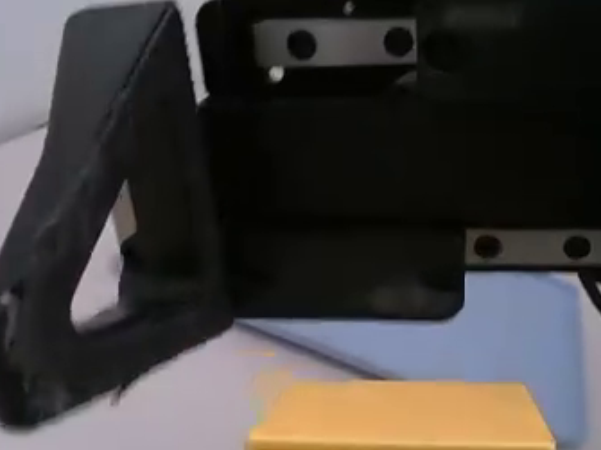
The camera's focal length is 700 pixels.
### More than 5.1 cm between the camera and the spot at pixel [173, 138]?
yes

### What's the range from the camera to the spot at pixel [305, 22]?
14.8 cm

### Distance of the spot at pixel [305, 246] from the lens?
15.1 cm

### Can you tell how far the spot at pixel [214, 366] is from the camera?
47.4 cm

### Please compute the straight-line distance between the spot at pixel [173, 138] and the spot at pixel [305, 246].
3.9 cm

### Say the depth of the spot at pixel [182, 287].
13.2 cm

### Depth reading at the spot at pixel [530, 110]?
13.6 cm

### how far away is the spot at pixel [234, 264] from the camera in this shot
15.4 cm

